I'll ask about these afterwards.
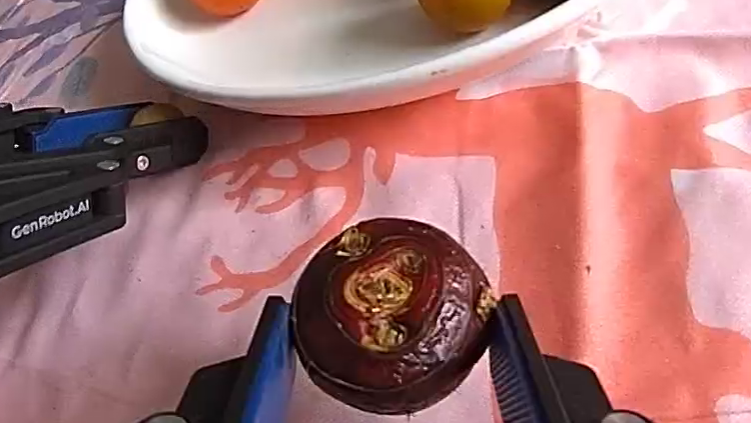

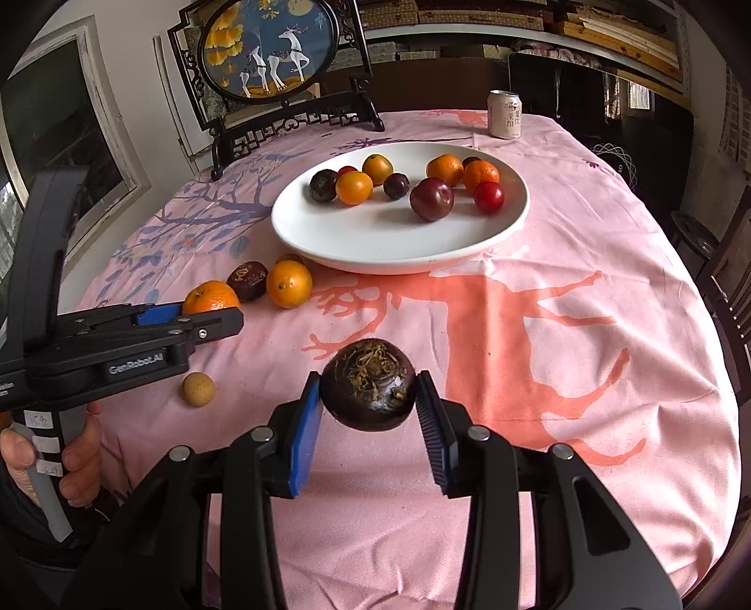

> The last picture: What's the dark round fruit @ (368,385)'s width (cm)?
roughly 3.7cm
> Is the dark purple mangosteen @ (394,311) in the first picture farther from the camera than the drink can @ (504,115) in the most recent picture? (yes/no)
no
